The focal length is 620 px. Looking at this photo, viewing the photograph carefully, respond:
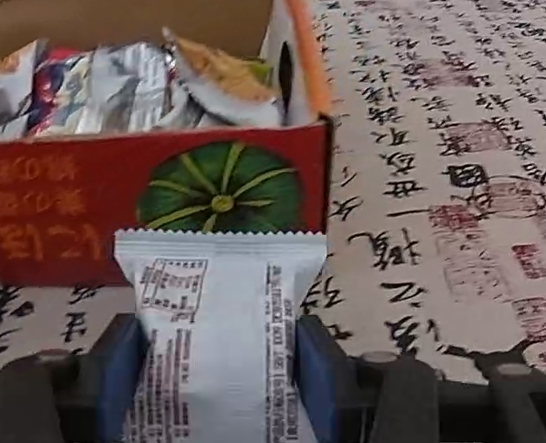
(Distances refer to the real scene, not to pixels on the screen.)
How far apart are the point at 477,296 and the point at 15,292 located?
187 mm

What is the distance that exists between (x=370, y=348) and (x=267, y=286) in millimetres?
87

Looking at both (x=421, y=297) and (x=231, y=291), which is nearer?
(x=231, y=291)

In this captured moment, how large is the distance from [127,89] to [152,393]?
190mm

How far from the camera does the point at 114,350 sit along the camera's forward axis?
10.9 centimetres

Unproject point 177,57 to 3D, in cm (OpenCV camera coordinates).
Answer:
(-3.9, -6.8, 24.9)

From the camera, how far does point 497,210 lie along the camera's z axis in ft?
0.930

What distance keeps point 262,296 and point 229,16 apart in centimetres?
30.4

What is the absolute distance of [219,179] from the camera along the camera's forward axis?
213mm

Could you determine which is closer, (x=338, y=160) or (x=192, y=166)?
(x=192, y=166)

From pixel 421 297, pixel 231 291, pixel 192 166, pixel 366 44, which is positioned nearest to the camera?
pixel 231 291

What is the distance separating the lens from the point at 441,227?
0.273 m

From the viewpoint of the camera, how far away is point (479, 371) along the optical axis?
0.676 ft

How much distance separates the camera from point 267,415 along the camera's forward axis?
11.8 cm

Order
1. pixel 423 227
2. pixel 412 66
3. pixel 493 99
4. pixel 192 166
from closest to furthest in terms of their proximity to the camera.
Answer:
pixel 192 166
pixel 423 227
pixel 493 99
pixel 412 66

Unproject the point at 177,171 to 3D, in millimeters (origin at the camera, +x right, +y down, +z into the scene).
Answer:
(-32, -17, 210)

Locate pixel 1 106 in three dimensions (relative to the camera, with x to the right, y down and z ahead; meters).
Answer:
(-0.131, -0.055, 0.276)

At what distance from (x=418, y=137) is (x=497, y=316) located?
142 millimetres

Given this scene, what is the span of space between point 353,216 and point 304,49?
0.078 metres

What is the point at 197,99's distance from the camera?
25.5 cm

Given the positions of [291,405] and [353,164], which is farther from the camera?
[353,164]

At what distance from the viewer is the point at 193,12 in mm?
398

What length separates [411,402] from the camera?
0.083 metres
